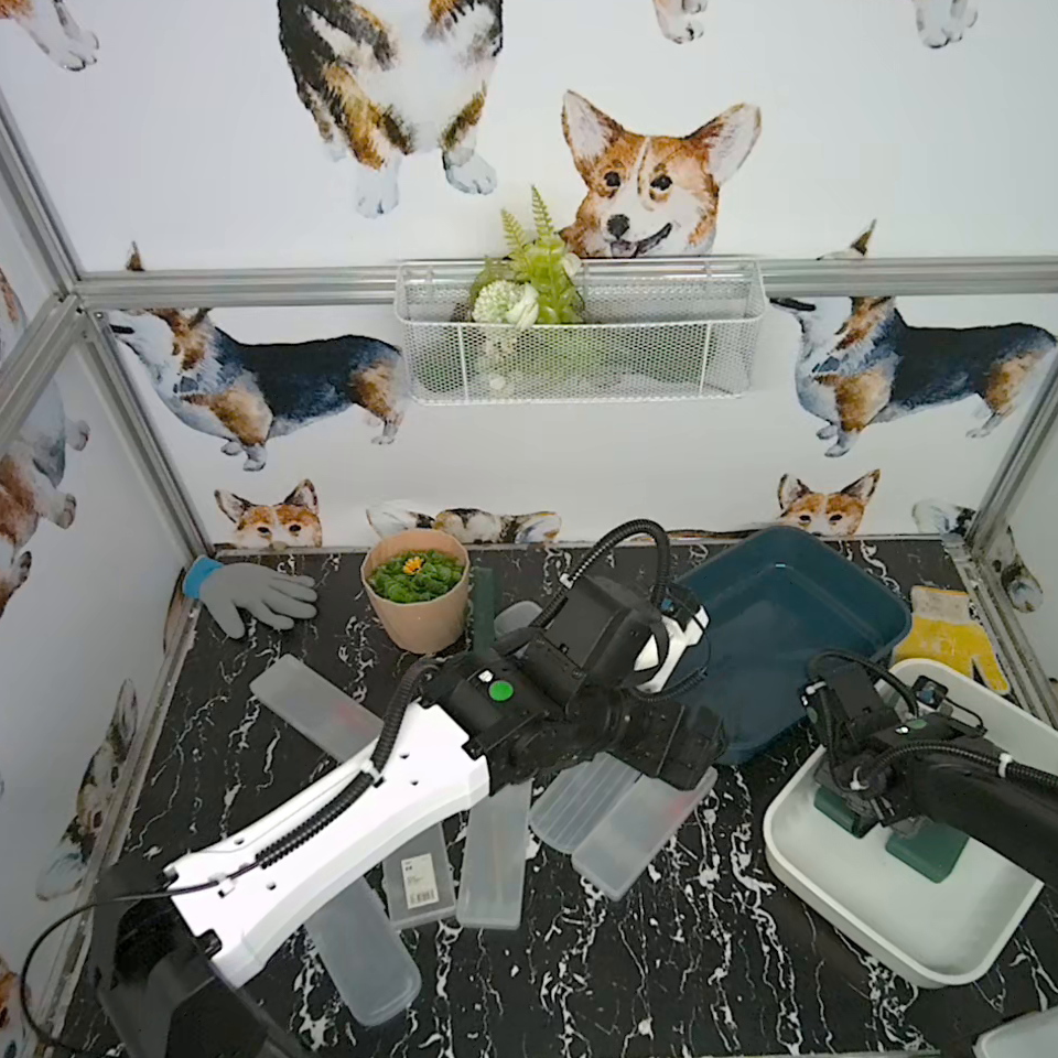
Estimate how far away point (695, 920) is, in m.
0.88
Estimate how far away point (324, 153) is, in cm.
85.5
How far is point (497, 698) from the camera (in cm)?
51.6
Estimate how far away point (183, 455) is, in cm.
113.4
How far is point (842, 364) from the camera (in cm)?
106.9
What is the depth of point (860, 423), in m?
1.14
